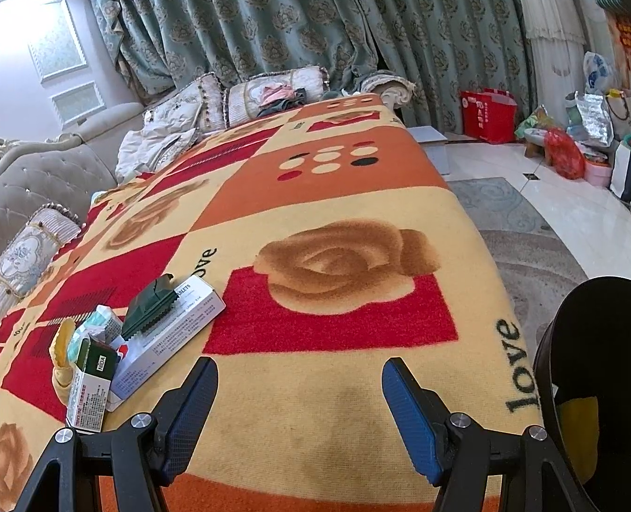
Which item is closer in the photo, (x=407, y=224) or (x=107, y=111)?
(x=407, y=224)

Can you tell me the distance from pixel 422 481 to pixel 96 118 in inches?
90.94

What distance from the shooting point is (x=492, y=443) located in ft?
0.199

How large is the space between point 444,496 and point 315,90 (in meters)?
1.652

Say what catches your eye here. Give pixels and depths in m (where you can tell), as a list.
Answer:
- black bin (611, 405)
- bed (340, 218): 0.267 m
- white tablet box (167, 335): 0.178 m
- dark green folded packet (151, 304): 0.183 m

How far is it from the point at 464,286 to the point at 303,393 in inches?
4.71

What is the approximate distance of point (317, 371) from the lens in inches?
5.84

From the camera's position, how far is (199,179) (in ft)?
1.732

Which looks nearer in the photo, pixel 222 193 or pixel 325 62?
pixel 222 193

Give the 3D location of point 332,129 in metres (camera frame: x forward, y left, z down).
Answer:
(0.549, -0.038, -0.258)

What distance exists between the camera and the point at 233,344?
0.178 m

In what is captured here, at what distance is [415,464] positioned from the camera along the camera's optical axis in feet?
0.218

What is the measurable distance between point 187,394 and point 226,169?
503mm

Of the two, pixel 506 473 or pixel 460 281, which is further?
pixel 460 281

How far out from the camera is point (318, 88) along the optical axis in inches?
54.90

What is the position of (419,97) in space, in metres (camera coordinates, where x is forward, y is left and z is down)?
(1.710, -0.735, -1.126)

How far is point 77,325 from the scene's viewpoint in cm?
25.4

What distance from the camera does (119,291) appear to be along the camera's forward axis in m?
0.283
